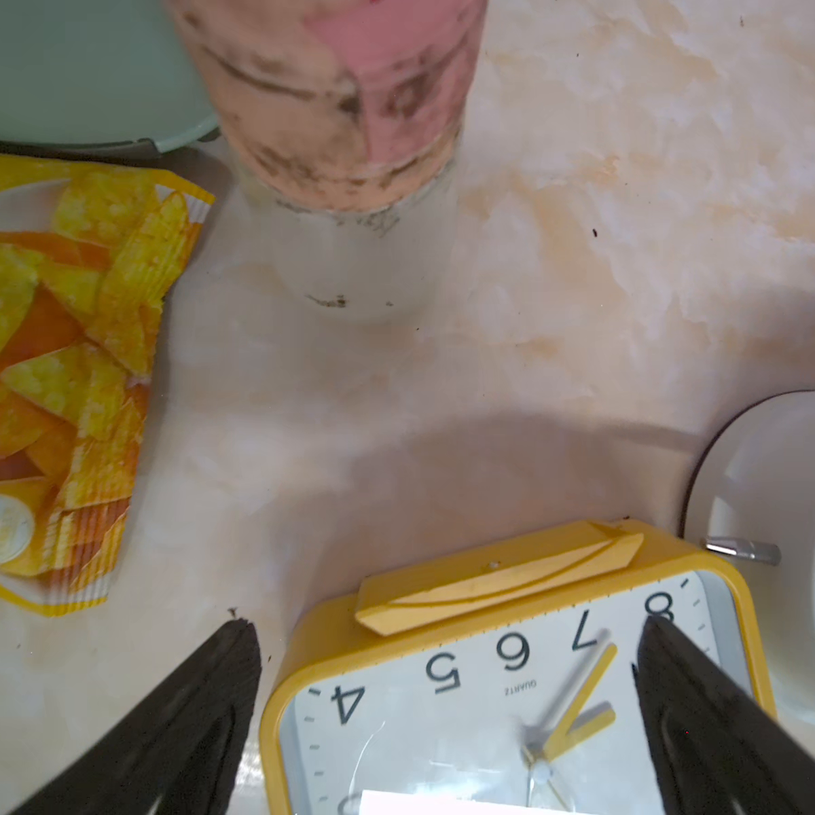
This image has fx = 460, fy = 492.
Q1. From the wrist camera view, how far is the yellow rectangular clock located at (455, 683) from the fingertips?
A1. around 2.2 inches

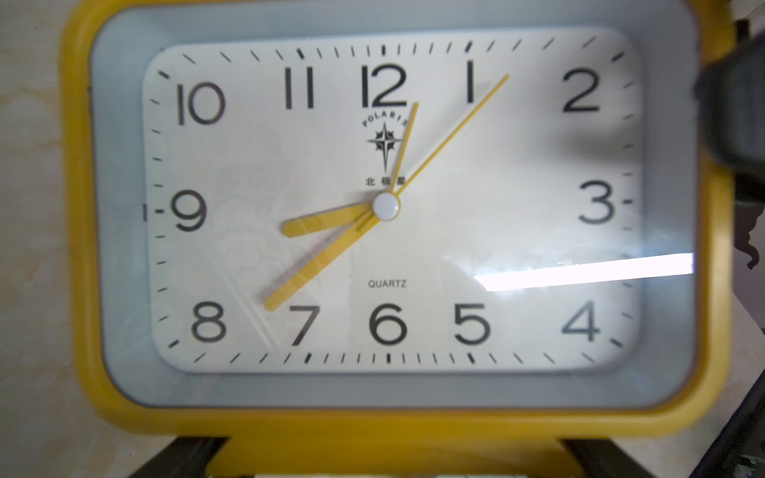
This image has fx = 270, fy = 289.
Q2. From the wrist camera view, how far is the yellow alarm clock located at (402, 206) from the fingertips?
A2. around 2.4 inches

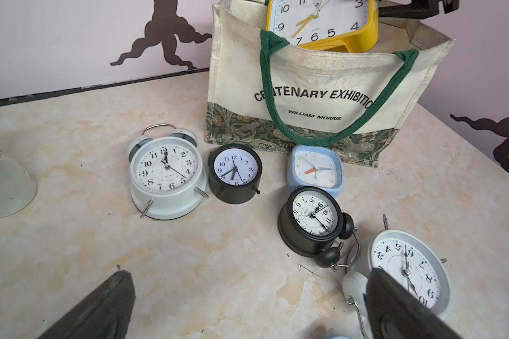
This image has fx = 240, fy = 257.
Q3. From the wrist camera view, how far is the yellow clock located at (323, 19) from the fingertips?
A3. around 12.7 inches

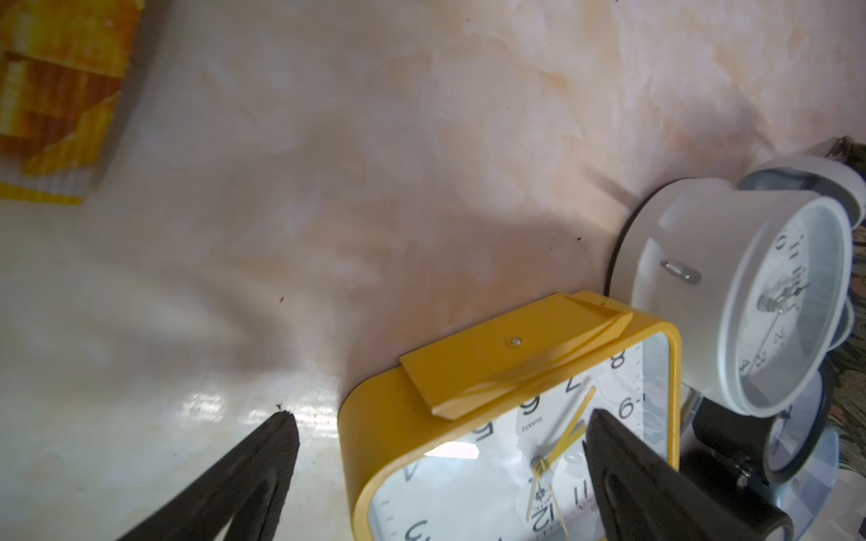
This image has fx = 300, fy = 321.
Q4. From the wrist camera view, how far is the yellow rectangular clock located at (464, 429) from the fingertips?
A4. around 0.4 inches

